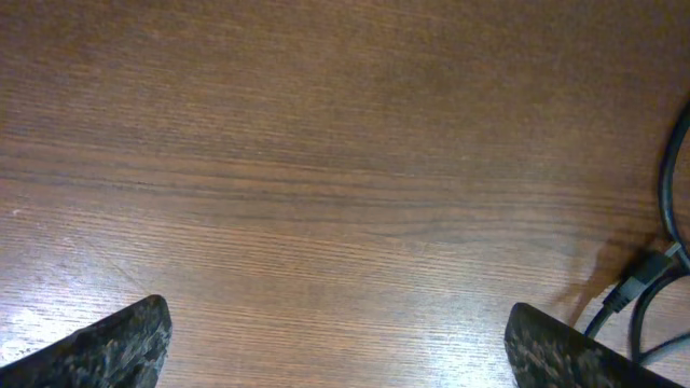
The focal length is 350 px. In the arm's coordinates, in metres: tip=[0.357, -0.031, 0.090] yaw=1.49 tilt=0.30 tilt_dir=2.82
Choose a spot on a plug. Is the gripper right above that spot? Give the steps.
Plug: at (646, 282)
Where the gripper would land: (330, 226)
Offset right in the picture ≈ 0.192 m
Offset up in the picture ≈ -0.037 m
Picture right, in the arm's axes = (cos(yaw), sin(yaw)) = (cos(1.49), sin(1.49)) = (0.081, 0.997)
Picture up, in the arm's axes = (-sin(yaw), cos(yaw)) = (-0.997, 0.081)
Move = offset right · picture right + offset up · picture up = 0.192 · (0.081, 0.997) + (-0.037) · (-0.997, 0.081) = (0.052, 0.188) m
Goal = tip + move = (0.357, -0.031) + (0.052, 0.188) = (0.409, 0.157) m
Distance to move = √(0.052² + 0.188²) = 0.195 m
Lined up (within 0.02 m)? 0.195 ≥ 0.02, so no
